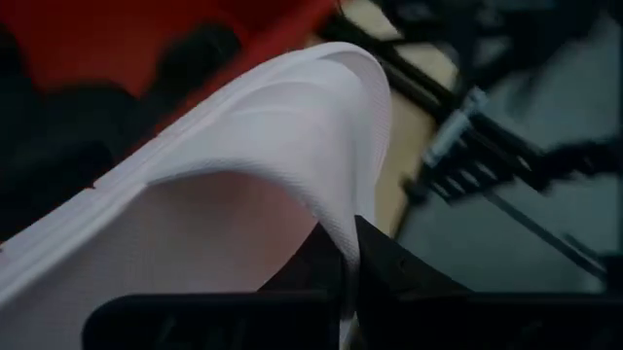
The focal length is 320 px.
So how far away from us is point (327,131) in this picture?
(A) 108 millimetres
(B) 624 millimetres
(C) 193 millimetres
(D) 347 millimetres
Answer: A
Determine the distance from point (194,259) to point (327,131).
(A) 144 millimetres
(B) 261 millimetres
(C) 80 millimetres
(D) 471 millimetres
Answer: C
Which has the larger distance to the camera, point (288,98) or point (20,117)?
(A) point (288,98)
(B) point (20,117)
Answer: B
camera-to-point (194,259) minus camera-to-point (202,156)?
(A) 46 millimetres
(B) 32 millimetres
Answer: A
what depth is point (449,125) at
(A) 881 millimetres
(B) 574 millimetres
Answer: B
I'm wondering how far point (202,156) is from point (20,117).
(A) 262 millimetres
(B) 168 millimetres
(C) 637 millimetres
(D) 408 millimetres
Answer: D
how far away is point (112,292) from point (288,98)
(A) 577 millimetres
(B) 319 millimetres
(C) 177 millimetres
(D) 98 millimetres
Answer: D
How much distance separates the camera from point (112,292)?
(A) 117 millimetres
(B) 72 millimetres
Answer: A
